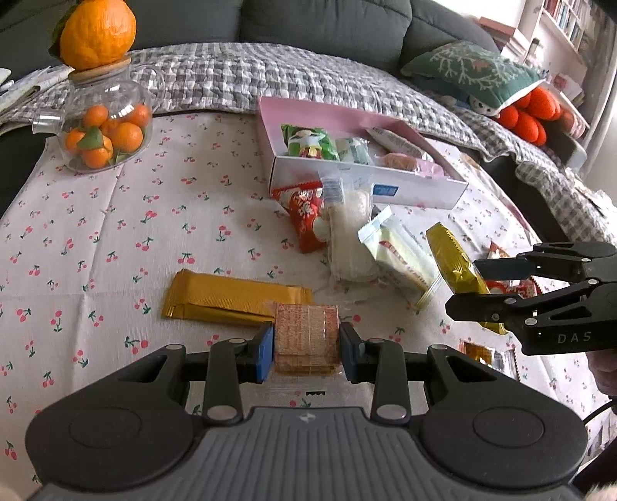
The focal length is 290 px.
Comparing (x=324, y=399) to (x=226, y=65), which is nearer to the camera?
(x=324, y=399)

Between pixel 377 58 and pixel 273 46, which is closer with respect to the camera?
pixel 273 46

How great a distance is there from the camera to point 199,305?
17.8 cm

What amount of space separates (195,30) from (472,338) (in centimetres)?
96.6

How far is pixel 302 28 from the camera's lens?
66.1cm

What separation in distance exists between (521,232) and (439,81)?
66.1 centimetres

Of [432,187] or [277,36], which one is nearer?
[432,187]

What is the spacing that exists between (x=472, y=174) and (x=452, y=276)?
1.380 ft

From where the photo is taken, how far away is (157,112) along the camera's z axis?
346 millimetres

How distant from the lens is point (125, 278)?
0.188 meters

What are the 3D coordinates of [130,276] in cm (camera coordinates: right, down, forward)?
(-13.4, 1.1, 19.1)

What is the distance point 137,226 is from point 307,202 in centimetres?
15.3

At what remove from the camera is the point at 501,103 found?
0.585m

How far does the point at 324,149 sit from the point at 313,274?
0.132 m

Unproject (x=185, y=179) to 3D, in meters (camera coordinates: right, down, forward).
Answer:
(-0.128, -0.087, 0.278)

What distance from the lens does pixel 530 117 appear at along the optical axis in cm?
69.4

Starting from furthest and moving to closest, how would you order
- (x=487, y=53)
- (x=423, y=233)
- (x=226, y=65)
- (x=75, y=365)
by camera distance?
(x=487, y=53)
(x=226, y=65)
(x=423, y=233)
(x=75, y=365)

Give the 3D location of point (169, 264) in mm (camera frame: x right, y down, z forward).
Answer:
(-106, 2, 206)

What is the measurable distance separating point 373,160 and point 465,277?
0.276 meters

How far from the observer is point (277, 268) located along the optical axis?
22.4cm

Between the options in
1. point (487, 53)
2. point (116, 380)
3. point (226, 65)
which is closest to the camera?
point (116, 380)

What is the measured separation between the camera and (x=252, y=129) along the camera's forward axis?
1.238 ft

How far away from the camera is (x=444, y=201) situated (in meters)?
0.331
